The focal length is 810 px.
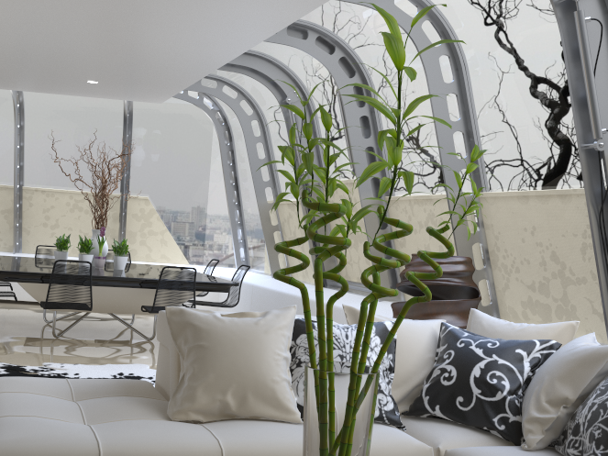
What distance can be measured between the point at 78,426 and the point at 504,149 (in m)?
4.03

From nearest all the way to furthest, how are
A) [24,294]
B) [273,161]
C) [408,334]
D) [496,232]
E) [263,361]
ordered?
[273,161] < [263,361] < [408,334] < [496,232] < [24,294]

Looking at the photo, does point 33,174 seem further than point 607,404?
Yes

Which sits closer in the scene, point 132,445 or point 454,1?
point 132,445

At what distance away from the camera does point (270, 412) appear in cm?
344

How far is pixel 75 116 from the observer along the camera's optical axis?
463 inches

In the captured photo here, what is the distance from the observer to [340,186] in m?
2.31

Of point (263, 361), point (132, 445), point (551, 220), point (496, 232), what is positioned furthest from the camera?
point (496, 232)

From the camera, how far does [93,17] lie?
6.46 meters

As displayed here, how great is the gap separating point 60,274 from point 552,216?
171 inches

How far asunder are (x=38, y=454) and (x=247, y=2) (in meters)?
3.82

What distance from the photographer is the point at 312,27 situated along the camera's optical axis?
751 cm

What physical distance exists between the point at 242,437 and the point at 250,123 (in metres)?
7.74

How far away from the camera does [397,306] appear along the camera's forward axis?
18.2ft

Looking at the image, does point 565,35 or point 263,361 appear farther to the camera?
point 565,35

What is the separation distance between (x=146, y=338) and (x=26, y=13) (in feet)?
12.9

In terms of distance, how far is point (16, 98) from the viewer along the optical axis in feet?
37.6

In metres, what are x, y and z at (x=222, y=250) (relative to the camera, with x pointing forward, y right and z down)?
(12.58, -1.27, 0.34)

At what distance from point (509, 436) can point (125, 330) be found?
22.7 ft

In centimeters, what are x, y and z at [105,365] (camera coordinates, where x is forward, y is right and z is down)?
(716, -177, 123)

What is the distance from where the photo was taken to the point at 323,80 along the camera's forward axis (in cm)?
856

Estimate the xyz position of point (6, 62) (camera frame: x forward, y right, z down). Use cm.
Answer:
(859, -317, -176)

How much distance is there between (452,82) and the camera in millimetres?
6359
